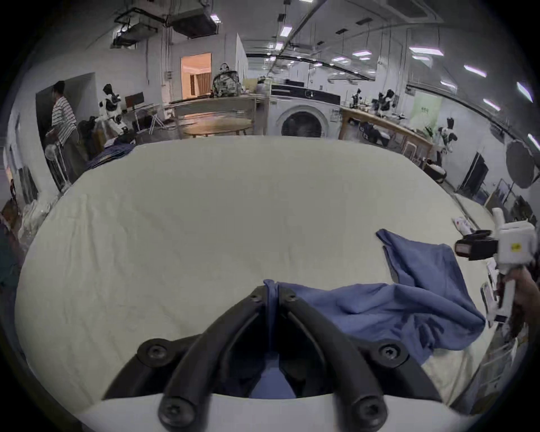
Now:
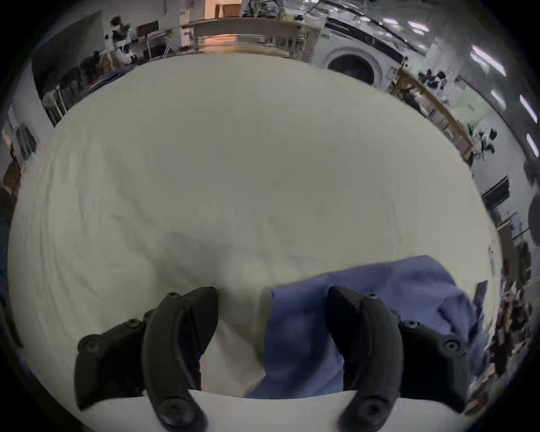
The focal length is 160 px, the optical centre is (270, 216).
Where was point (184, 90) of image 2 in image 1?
[178, 175]
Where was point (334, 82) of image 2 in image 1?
[271, 151]
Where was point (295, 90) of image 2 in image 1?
[240, 167]
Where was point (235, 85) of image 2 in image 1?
[207, 171]
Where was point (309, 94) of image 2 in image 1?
[249, 168]
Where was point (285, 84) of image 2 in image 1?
[236, 164]
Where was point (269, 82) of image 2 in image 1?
[226, 165]
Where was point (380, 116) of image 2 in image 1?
[302, 165]
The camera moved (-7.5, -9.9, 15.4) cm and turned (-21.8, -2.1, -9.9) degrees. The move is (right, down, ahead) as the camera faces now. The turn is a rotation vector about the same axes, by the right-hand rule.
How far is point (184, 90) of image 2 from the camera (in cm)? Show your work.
Same point in image 1: (178, 175)
Lens distortion: too large to triangulate
Estimated depth ≈ 18.8 cm
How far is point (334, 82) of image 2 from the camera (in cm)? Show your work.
Same point in image 1: (271, 151)
Lens distortion: too large to triangulate
Estimated depth ≈ 27.6 cm
